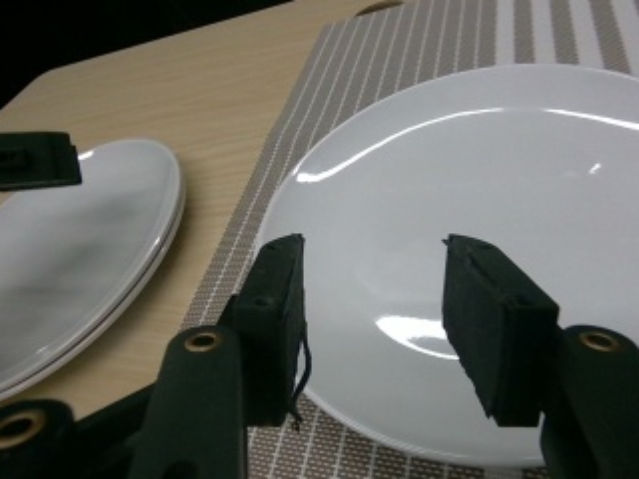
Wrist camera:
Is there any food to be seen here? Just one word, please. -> No
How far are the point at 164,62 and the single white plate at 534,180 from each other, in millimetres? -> I get 433 mm.
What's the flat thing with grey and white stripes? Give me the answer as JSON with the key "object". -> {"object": "placemat"}
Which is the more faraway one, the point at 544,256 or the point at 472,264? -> The more distant is the point at 544,256.
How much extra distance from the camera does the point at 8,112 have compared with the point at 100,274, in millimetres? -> 308 mm more distance.
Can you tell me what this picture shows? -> A dark two-fingered gripper is held over a round white plate on a striped mat, with more white plates stacked on the wooden table to the left.
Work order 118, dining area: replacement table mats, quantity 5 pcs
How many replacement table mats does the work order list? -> The work order lists 5 pcs of replacement table mats.
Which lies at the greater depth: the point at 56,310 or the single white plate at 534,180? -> The point at 56,310, I'd say.
